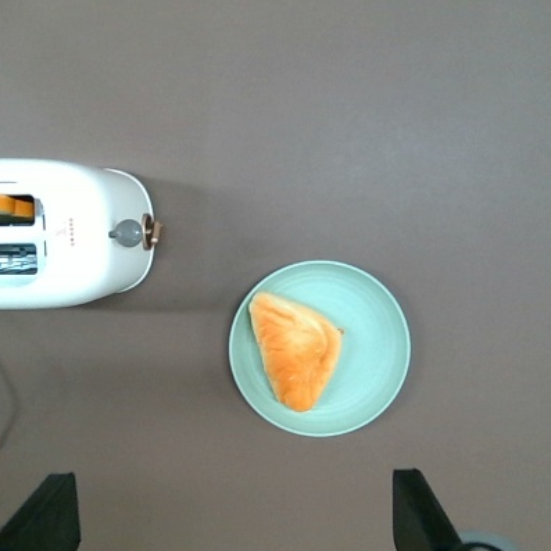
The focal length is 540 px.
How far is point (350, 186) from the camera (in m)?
0.588
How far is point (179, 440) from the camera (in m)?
0.631
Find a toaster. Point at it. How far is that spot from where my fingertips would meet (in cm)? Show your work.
Where the fingertips would meet: pixel (240, 466), depth ≈ 15.5 cm
Toaster: pixel (83, 247), depth ≈ 44.4 cm
Ahead = object depth − fingertip depth = 44.4 − 15.5 = 28.9 cm
Right of the fingertips ≈ -14.8 cm
Down from the fingertips ≈ -8.3 cm
Distance = √(ahead² + right² + down²) = √(28.9² + (-14.8)² + (-8.3)²) = 33.5 cm
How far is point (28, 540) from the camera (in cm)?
11.1
